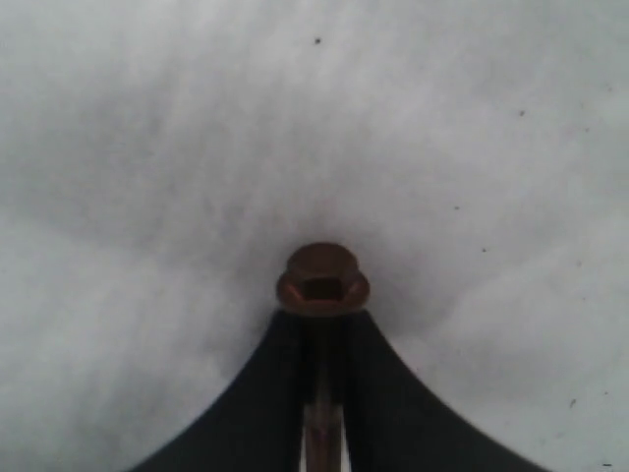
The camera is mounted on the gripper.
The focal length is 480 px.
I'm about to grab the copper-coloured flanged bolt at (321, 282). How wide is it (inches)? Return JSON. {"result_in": 0.8}
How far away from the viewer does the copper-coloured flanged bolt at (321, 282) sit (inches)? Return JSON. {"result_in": 4.2}
